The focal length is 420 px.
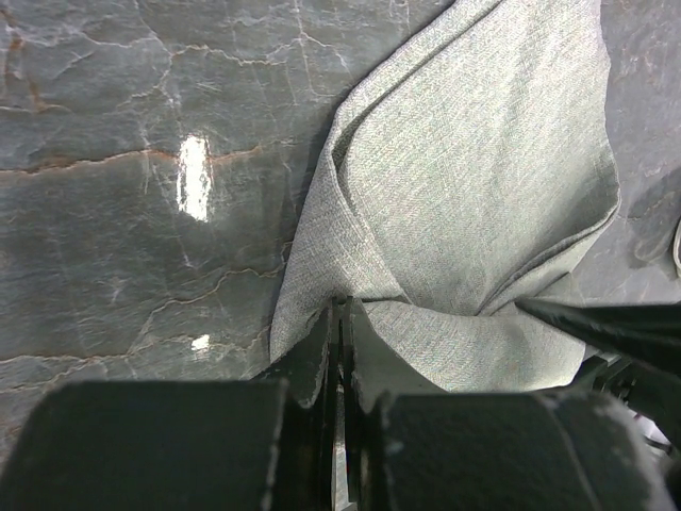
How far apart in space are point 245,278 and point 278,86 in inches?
2.46

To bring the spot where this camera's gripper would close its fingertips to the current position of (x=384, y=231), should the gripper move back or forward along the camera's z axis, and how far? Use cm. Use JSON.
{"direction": "forward", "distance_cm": 2.4}

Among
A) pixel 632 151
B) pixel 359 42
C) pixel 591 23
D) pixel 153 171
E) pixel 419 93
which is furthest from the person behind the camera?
pixel 632 151

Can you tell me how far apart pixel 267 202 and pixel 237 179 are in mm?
13

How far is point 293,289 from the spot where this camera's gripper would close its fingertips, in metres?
0.019

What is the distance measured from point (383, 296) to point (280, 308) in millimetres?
44

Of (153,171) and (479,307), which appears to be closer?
(153,171)

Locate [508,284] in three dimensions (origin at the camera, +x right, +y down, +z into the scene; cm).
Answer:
(9.5, 1.6, 24.3)

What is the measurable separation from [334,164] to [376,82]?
0.033 metres

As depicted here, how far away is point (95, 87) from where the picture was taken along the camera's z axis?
10.0 centimetres

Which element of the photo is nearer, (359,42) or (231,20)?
(231,20)

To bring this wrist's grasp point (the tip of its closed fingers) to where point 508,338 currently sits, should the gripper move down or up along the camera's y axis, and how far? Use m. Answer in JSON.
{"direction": "down", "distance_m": 0.022}

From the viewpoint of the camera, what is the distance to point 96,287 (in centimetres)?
11.3

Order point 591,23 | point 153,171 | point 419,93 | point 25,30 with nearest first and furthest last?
1. point 25,30
2. point 153,171
3. point 419,93
4. point 591,23

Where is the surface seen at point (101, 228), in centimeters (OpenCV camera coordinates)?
(-6.5, -0.8, 11.0)

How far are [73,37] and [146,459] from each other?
0.103m

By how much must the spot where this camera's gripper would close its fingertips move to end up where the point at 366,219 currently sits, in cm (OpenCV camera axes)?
(1.0, -3.3, 1.6)

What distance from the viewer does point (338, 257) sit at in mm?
150

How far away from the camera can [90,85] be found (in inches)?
3.90

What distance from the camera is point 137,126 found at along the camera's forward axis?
0.108 m

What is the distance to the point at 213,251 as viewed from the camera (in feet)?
0.430

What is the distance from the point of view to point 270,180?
0.446 feet

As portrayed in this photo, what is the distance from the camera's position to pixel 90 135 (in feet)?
0.335

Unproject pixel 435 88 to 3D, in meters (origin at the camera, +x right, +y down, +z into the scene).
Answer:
(0.036, -0.067, 0.166)

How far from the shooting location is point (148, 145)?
0.363 ft

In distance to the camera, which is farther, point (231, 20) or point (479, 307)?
point (479, 307)

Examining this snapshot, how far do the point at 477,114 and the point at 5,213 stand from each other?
0.571ft
